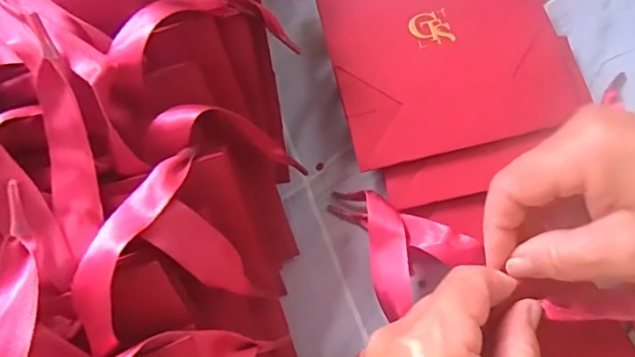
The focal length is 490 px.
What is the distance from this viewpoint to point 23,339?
0.627 feet

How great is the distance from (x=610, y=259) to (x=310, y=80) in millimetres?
229

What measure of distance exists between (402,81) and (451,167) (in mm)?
62

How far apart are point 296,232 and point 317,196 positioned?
0.03 m

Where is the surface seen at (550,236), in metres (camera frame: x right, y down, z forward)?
(0.103, 0.026, 0.207)

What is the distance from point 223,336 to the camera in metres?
0.22

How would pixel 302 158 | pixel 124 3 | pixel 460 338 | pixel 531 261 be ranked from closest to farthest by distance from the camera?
pixel 460 338
pixel 531 261
pixel 124 3
pixel 302 158

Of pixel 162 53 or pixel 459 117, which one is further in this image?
pixel 459 117

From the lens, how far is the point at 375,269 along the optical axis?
0.26 metres

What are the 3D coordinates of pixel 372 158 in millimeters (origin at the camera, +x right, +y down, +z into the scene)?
(33, -12, 284)

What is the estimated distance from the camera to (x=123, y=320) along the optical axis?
0.648ft

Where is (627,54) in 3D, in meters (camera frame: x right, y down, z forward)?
(0.222, -0.089, 0.325)

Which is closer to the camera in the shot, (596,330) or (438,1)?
(596,330)

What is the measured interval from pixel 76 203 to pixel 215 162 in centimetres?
5.5

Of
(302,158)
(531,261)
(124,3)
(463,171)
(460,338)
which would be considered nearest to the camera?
(460,338)

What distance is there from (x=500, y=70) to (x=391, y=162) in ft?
0.29

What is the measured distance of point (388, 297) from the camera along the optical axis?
0.26 m

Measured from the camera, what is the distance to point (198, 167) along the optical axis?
0.724 feet

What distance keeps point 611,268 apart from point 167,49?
8.49 inches

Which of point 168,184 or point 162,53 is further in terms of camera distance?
point 162,53

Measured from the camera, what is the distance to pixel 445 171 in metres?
0.28

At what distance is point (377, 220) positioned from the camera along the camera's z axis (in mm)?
270

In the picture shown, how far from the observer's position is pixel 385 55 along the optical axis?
307mm
